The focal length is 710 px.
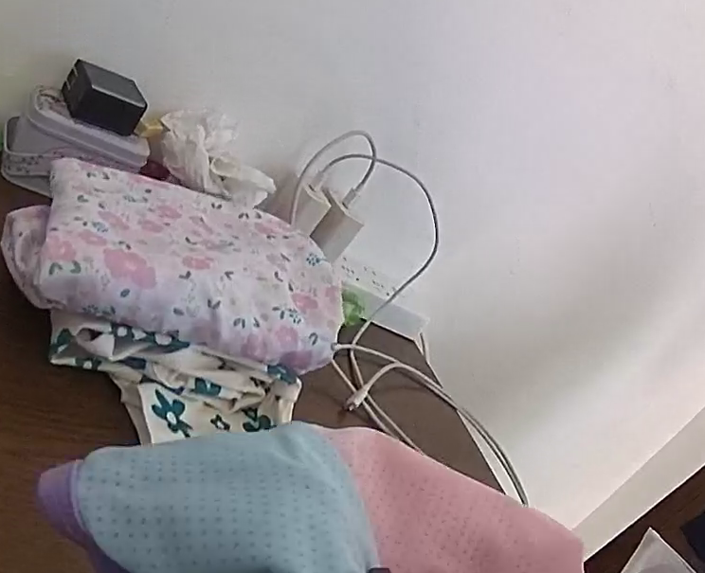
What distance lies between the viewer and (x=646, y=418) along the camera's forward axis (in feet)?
3.82

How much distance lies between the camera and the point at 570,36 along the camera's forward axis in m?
0.69

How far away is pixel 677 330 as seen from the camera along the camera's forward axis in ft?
3.42

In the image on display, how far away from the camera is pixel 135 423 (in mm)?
372

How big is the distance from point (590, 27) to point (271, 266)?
0.48m

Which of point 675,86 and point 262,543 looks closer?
point 262,543

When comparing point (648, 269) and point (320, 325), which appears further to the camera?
point (648, 269)

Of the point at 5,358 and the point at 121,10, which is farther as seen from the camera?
the point at 121,10

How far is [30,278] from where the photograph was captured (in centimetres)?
34.8

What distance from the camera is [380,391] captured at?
2.010ft

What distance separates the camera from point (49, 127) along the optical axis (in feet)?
1.62

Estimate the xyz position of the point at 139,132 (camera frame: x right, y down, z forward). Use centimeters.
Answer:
(-17.5, -13.4, 56.4)

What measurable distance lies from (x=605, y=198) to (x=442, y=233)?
222mm

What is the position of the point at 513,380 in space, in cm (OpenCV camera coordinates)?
(22.7, 12.8, 97.3)

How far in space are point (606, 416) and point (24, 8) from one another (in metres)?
1.02

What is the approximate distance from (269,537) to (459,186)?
0.66 meters

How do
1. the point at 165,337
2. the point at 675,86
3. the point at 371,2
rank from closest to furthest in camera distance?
the point at 165,337 < the point at 371,2 < the point at 675,86

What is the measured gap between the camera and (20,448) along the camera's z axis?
0.31m

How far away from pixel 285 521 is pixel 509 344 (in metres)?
0.83

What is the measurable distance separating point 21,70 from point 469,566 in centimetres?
54.0

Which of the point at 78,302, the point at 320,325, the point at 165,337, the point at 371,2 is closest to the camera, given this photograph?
the point at 78,302

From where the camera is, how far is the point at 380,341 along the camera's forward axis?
2.308ft

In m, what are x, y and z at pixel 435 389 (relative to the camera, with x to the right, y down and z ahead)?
(0.083, 0.102, 0.698)
